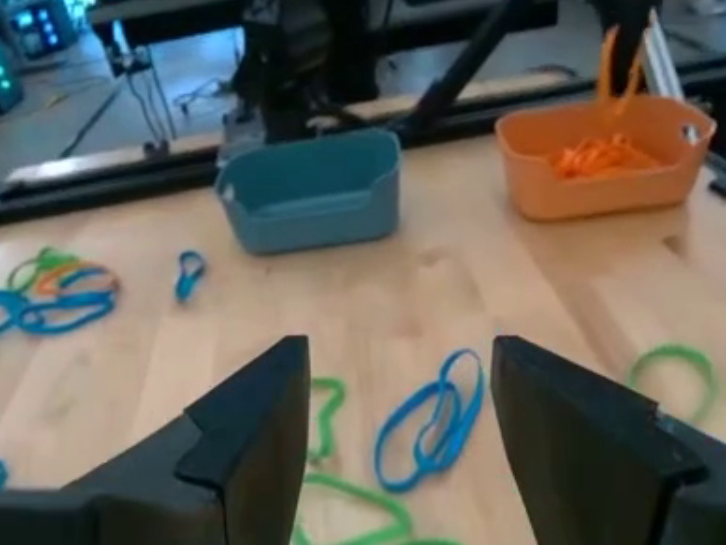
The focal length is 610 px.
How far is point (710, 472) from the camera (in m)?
0.06
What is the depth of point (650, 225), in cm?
45.9
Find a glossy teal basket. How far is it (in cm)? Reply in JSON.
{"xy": [305, 191], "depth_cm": 56.9}
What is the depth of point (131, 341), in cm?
44.2
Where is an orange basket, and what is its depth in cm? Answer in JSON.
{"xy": [655, 122], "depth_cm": 51.4}
